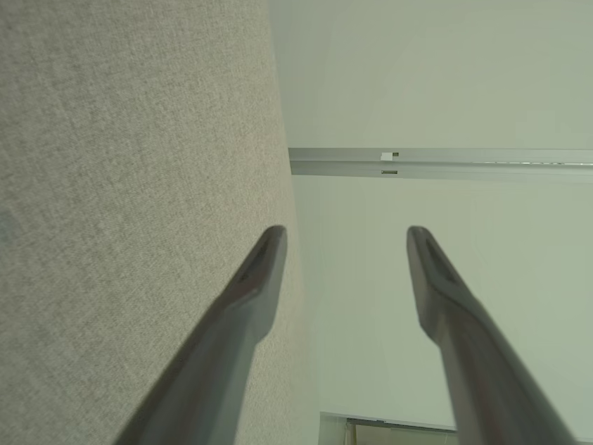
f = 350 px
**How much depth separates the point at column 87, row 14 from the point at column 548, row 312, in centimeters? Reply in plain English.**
by 61 cm

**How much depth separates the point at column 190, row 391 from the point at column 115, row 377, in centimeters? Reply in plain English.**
by 10 cm

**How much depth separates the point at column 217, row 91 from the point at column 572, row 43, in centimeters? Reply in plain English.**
by 29 cm

